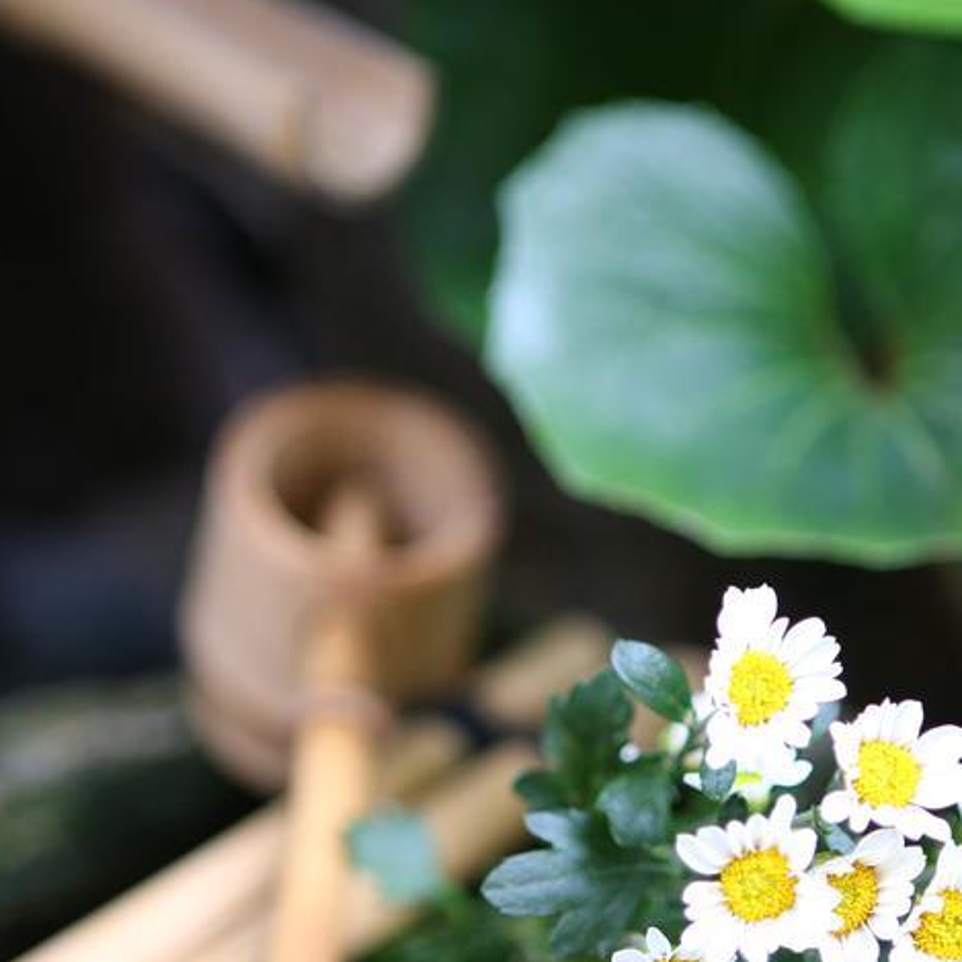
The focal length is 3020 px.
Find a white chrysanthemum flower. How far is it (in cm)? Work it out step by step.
Pixel: (766, 682)
Endpoints: (753, 770), (774, 591)
Apparent size = sqrt((774 - 753)^2 + (770 - 591)^2) = 180 px
Actual size ≈ 3.4 cm
Depth = focal length * actual size / apparent size = 3020 * 3.4 / 180 = 57.0 cm
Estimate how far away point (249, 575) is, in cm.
79.2
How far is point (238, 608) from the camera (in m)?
0.801
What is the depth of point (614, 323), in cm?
75.1
